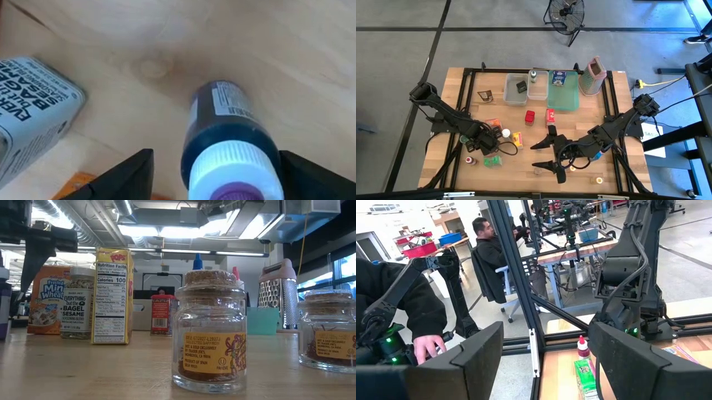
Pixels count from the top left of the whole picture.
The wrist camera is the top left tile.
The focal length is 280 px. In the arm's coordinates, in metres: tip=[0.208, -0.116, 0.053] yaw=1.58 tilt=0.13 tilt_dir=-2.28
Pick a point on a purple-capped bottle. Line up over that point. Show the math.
Purple-capped bottle: at (222, 158)
Going straight down, the gripper lands at: (213, 161)
Offset right in the image ≈ 0.002 m
Offset up in the image ≈ 0.015 m
Image right, in the arm's axes = (cos(yaw), sin(yaw)) = (cos(1.58), sin(1.58)) = (-0.009, 1.000)
Image up, in the arm's axes = (-sin(yaw), cos(yaw)) = (-1.000, -0.009)
Move = offset right × image right + offset up × image up = 0.002 × (-0.009, 1.000) + 0.015 × (-1.000, -0.009) = (-0.015, 0.002) m
Target = tip + move = (0.208, -0.116) + (-0.015, 0.002) = (0.193, -0.114) m
Length of the move = √((-0.015)² + 0.002²) = 0.015 m
Lined up before the move (within 0.02 m)? 0.015 < 0.02, so yes
